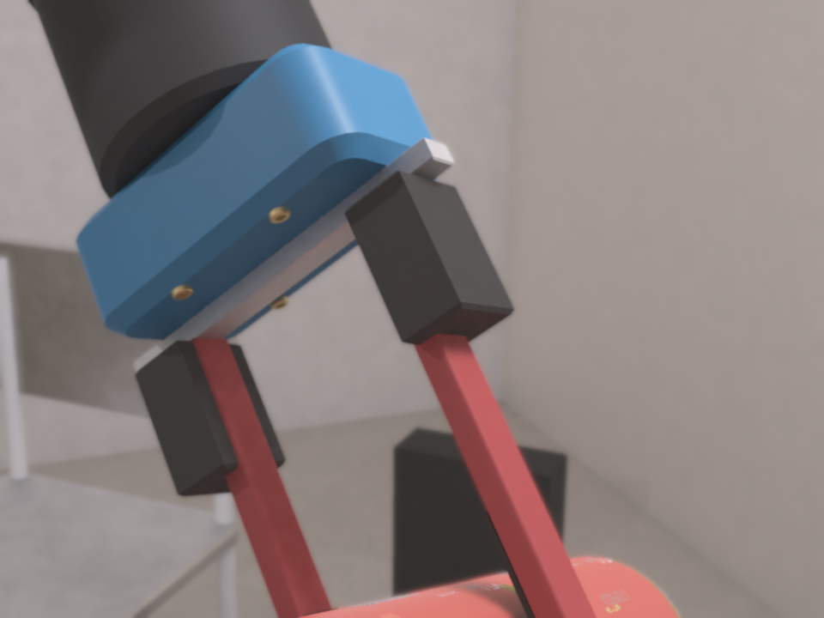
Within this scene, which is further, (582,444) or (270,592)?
(582,444)

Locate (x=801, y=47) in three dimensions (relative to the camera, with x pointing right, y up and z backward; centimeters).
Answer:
(71.0, 47.7, -226.4)

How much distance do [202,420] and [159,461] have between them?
295.6 centimetres

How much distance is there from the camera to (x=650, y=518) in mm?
2888

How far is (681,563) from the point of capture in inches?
105.65

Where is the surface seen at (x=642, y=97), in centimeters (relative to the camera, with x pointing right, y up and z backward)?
(51.4, 47.2, -276.8)

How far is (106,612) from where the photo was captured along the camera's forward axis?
5.217ft

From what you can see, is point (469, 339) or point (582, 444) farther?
point (582, 444)

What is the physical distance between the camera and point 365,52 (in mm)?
3173

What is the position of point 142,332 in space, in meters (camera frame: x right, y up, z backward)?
(-0.067, -0.006, -0.309)

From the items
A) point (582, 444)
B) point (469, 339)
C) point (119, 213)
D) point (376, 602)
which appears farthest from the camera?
point (582, 444)

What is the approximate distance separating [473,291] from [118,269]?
9.1 centimetres

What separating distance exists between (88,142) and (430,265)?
0.098 meters

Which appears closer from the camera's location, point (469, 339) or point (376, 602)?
point (376, 602)

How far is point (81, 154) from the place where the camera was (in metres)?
2.976

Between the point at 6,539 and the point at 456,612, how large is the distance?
166.5 centimetres

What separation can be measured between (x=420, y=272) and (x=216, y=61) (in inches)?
2.76

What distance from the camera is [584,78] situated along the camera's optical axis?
299.4 centimetres

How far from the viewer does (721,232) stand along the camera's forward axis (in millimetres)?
2545

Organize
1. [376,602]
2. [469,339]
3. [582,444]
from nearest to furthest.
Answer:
[376,602] < [469,339] < [582,444]

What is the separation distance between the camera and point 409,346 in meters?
3.454

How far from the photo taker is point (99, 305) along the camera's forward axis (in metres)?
0.305

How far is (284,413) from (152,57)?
10.206 feet
